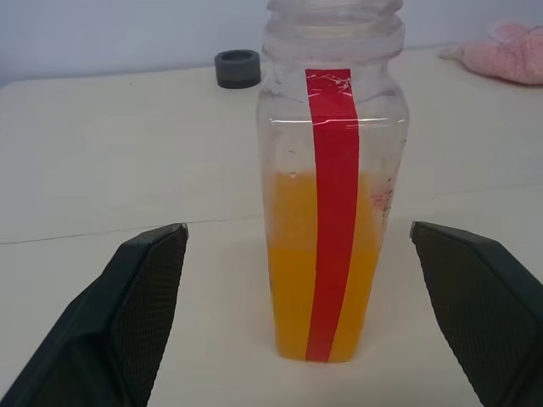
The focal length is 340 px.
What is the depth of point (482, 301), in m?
0.071
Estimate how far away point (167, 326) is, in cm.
8.3
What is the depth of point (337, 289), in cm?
13.2
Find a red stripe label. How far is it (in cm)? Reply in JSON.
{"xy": [334, 118], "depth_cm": 9.6}
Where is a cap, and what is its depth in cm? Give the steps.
Location: (236, 65)
Edges: (215, 69), (260, 69)
Size in the image = 260 - 215 = 45 px
Actual size: about 6.0 cm
Distance from the camera = focal length * actual size / size in the image = 340 * 6.0 / 45 = 45.3 cm
